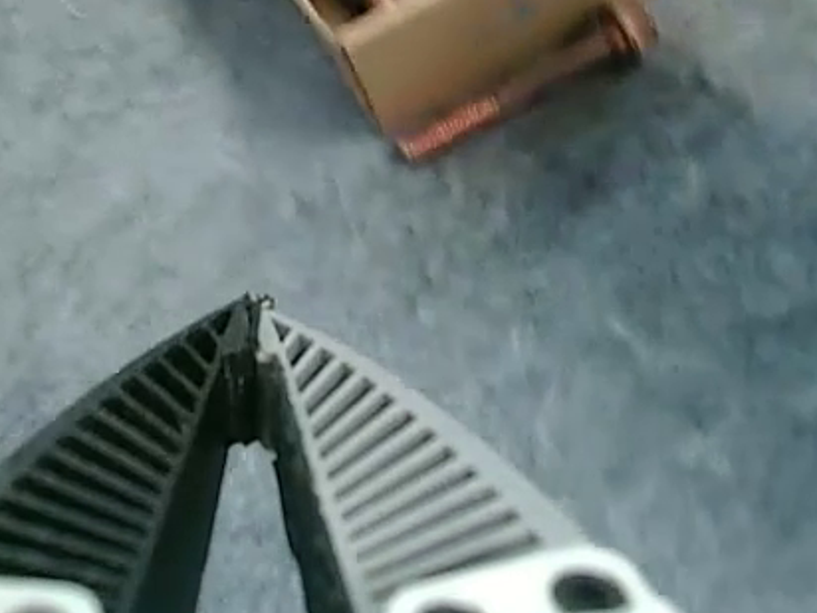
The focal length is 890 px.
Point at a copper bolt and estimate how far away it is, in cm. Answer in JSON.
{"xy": [623, 32], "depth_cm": 23.6}
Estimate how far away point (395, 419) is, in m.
0.102
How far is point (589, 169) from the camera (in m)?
0.239
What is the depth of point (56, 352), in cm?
26.4
